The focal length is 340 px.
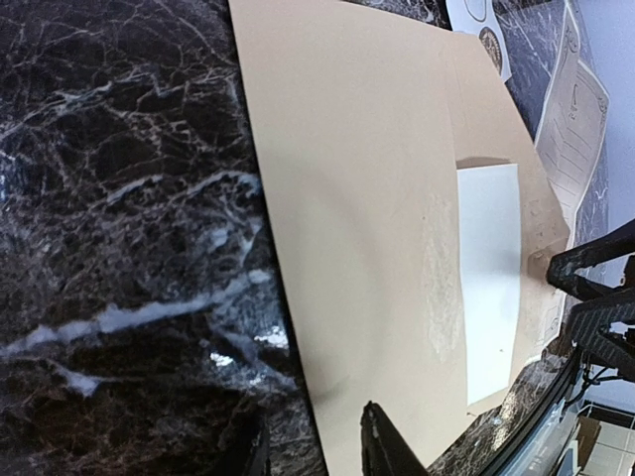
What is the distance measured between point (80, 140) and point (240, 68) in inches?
1.79

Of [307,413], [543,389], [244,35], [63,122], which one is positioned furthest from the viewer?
[543,389]

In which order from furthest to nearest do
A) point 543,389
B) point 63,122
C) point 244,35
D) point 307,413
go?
1. point 543,389
2. point 307,413
3. point 244,35
4. point 63,122

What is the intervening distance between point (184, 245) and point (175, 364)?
0.102 feet

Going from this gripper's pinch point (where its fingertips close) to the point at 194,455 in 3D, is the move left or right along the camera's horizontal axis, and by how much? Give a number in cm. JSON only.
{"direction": "left", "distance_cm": 3.6}

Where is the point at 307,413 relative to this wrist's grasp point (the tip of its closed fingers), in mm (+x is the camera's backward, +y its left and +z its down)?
(-12, 3, 4)

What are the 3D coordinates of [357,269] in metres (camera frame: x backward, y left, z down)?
(-0.109, -0.016, 0.010)

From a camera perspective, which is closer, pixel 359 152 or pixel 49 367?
pixel 49 367

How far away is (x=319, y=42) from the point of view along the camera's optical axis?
0.095m

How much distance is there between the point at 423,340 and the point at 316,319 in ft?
0.188

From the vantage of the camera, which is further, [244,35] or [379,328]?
[379,328]

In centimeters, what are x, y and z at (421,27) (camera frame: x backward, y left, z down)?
(-12.4, -4.9, -9.3)

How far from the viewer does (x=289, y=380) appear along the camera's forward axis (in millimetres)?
99

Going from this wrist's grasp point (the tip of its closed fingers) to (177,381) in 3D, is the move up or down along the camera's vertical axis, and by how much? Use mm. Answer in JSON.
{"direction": "up", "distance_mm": 17}

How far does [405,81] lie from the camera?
0.117m

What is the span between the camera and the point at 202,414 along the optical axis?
0.084m

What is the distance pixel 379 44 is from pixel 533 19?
25.0 centimetres

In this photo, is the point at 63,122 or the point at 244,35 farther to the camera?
the point at 244,35

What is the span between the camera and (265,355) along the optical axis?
9.4 centimetres

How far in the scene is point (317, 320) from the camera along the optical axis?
101 mm

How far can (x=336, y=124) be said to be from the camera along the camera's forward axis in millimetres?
101

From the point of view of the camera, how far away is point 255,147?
0.286 feet

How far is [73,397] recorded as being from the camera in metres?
0.064

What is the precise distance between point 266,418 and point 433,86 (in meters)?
0.140

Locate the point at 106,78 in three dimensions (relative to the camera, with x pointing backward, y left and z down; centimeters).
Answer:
(-6.4, 4.8, -3.8)

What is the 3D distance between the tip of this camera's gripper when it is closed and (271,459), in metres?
0.025

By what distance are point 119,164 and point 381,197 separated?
0.081m
